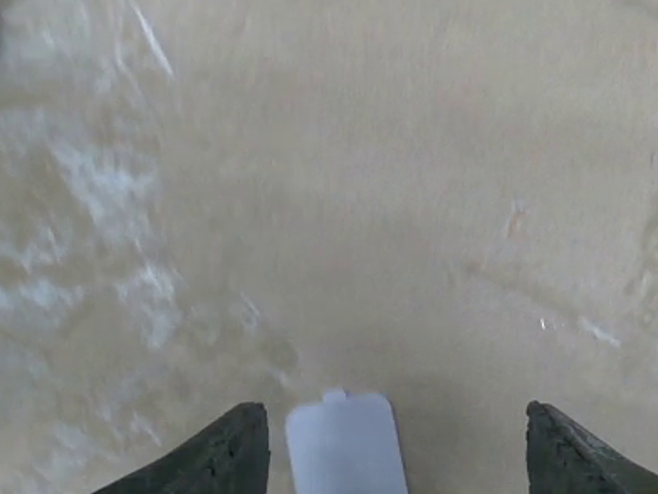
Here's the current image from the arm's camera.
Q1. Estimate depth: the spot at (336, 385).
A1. ~18.5 cm.

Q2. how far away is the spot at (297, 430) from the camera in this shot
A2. ~18.4 cm.

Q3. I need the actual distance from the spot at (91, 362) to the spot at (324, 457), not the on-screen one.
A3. ~6.4 cm.

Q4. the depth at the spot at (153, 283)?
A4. ~18.9 cm.

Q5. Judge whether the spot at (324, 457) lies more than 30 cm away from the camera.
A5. No.

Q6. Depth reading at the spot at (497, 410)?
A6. ~18.2 cm.

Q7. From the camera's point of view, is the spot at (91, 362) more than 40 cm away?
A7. No.

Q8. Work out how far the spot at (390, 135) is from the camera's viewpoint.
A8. ~18.7 cm.

